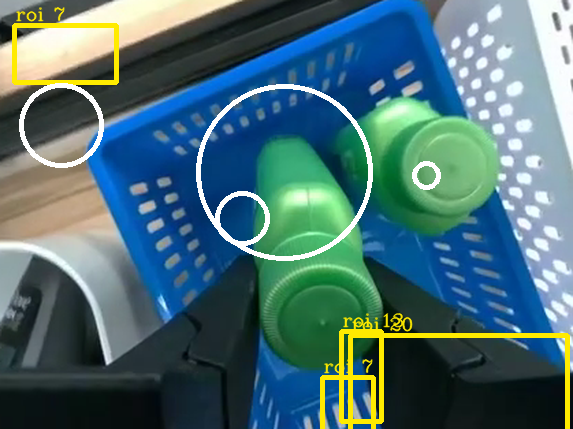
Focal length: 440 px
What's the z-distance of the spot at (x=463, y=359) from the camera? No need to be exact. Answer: Roughly 6 centimeters from the viewpoint.
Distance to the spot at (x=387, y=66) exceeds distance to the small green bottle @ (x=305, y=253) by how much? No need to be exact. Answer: The spot at (x=387, y=66) sits 8 centimeters further back.
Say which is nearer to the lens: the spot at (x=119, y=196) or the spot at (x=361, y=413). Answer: That would be the spot at (x=119, y=196).
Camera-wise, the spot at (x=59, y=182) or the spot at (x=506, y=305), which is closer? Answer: The spot at (x=506, y=305) is nearer the lens.
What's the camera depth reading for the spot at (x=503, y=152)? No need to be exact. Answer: The depth is 15 centimeters.
